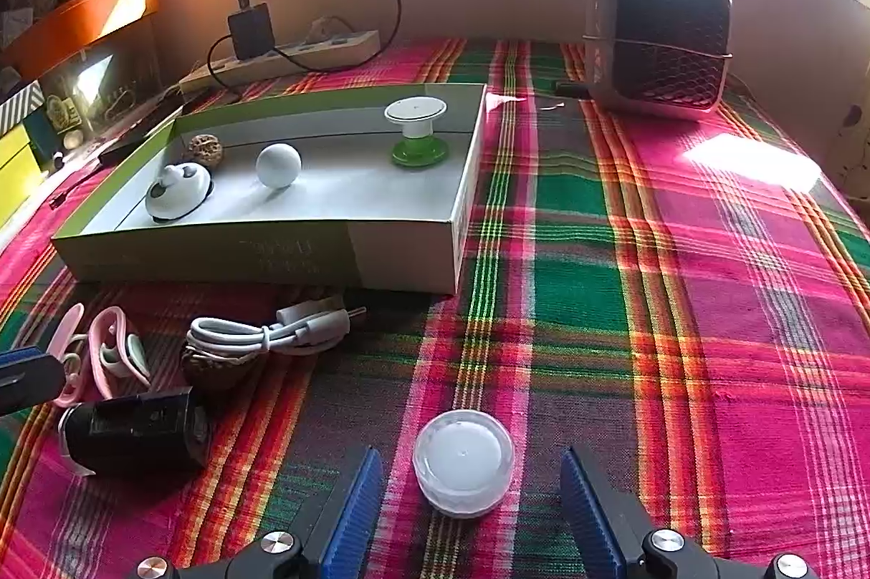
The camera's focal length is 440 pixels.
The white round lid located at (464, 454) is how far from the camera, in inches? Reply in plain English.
The white round lid located at (464, 454) lies at roughly 4.5 in from the camera.
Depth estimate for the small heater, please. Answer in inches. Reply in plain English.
The range from the camera to the small heater is 9.7 in.
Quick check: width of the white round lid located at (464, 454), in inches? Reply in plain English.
The breadth of the white round lid located at (464, 454) is about 1.0 in.
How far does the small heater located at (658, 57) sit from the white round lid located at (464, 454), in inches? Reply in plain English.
As the crow flies, the white round lid located at (464, 454) to the small heater located at (658, 57) is 12.0 in.
